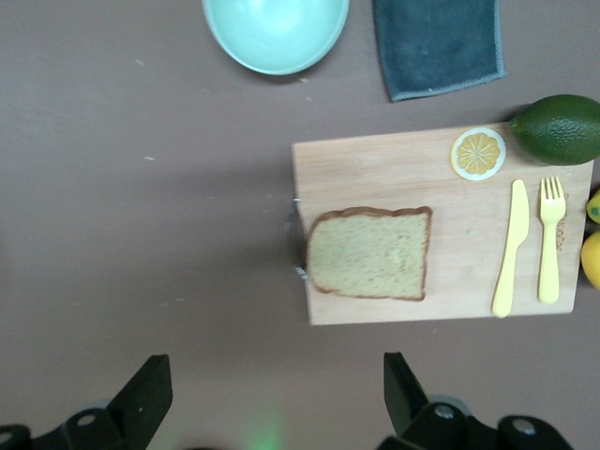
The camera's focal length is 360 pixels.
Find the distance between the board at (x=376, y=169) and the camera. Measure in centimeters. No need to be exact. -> About 42 centimeters.
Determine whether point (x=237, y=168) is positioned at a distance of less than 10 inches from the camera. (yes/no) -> No.
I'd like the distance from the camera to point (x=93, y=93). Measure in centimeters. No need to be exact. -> About 42 centimeters.
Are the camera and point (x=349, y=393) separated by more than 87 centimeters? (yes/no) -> No.
